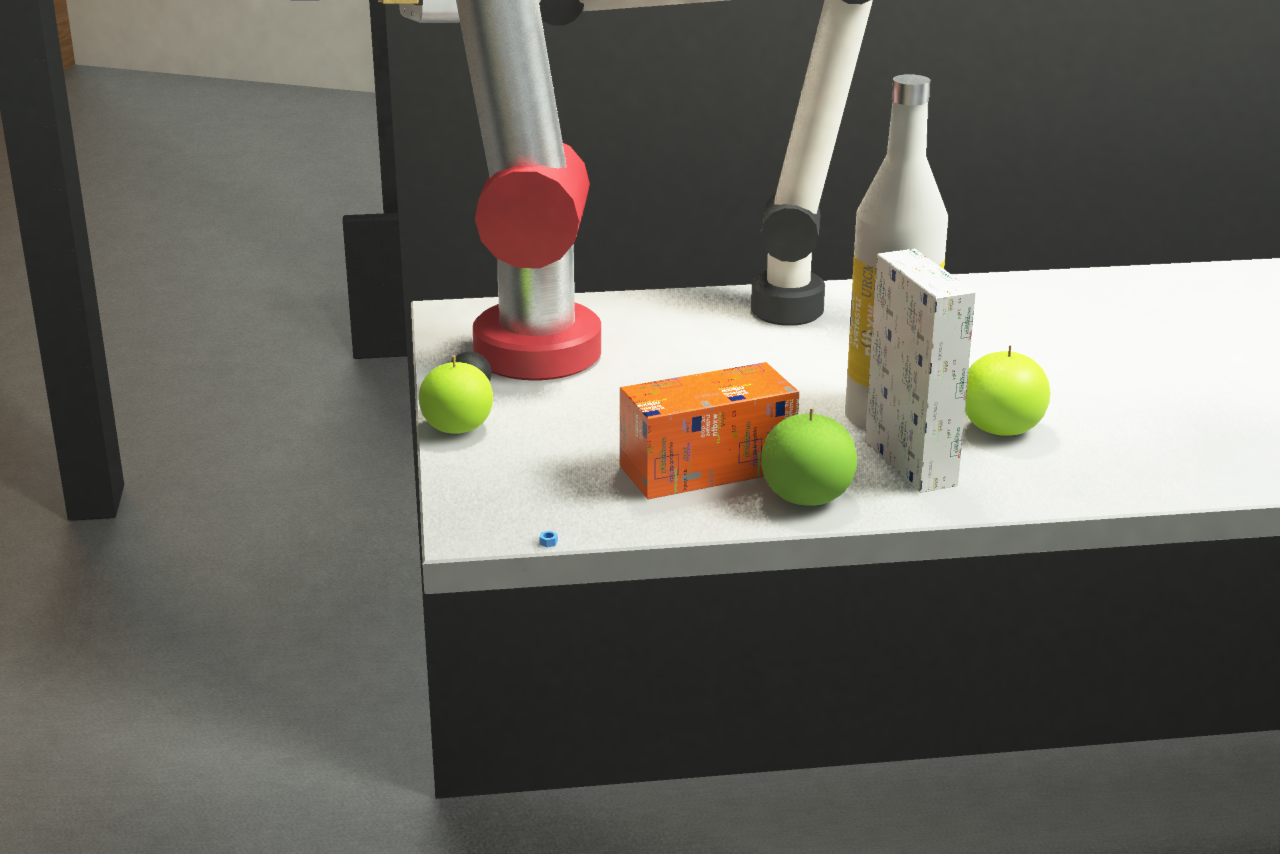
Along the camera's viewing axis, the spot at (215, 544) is 303 centimeters out.
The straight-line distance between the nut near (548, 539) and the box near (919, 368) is 32 centimeters.
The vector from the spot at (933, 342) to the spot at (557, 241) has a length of 37 centimeters.
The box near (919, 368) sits 142 centimeters from the camera.
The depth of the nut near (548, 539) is 137 centimeters.
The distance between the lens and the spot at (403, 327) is 368 centimeters.
